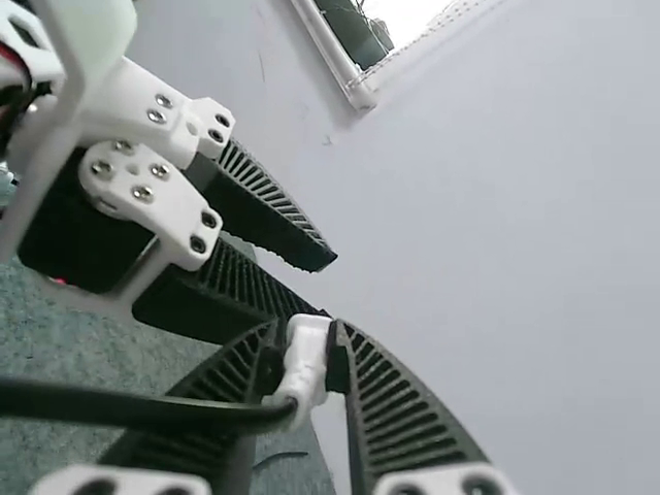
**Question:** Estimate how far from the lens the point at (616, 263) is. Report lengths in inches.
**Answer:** 18.2 in.

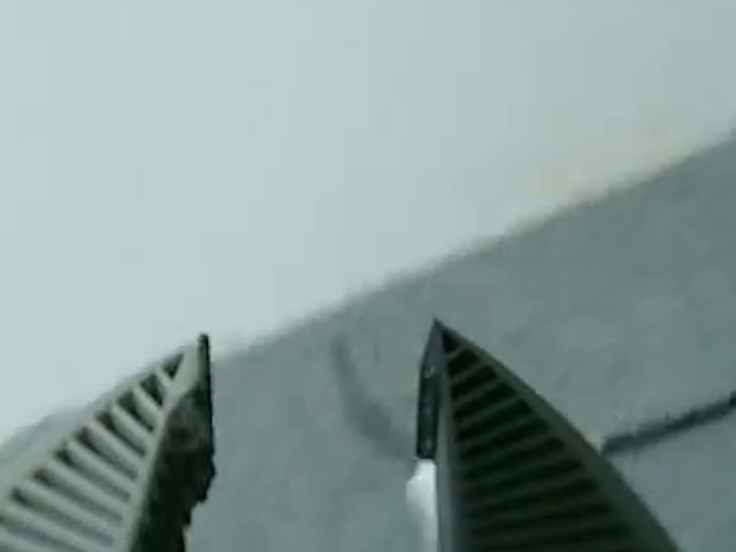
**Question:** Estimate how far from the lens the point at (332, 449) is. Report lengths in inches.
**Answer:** 15.3 in.

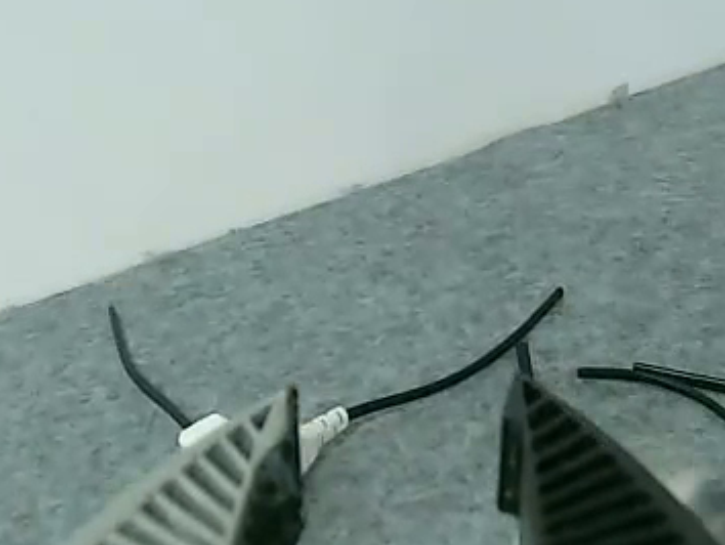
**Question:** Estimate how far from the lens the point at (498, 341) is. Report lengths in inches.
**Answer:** 15.8 in.

